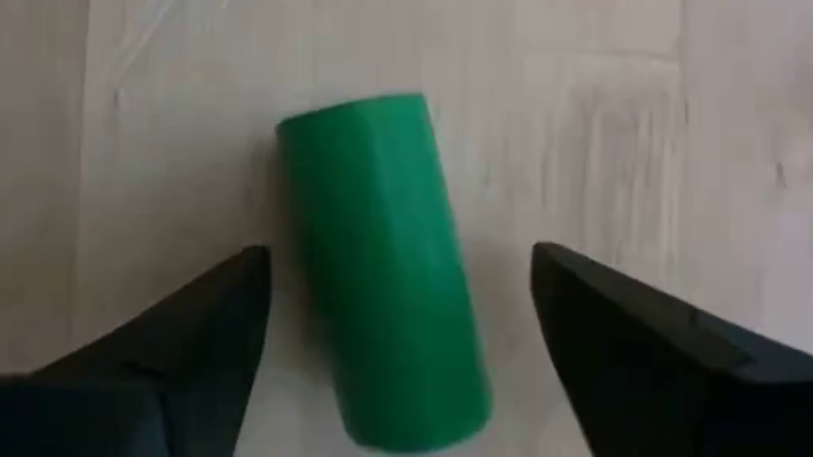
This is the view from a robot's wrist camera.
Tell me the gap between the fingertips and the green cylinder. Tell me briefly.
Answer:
0.8in away.
